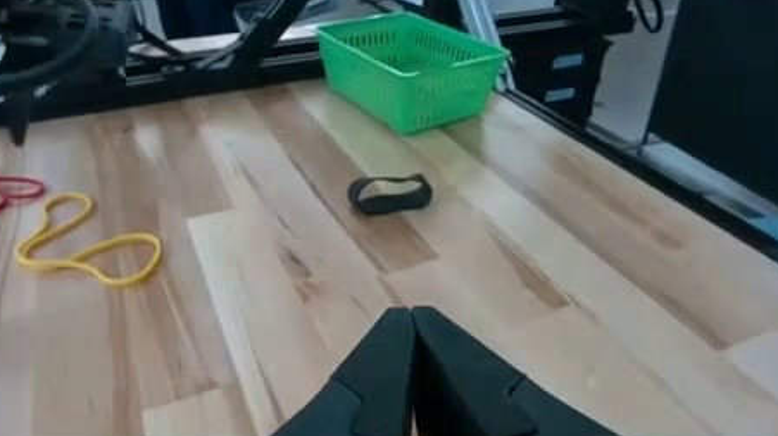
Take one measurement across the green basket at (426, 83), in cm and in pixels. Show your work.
Physical size ≈ 15.8 cm
Opposite edges: (320, 37), (483, 104)
Size in pixels = √((483 - 320)² + (104 - 37)²) = 176 px
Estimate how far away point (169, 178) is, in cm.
40.6
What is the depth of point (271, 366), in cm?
26.5
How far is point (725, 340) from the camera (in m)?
0.282
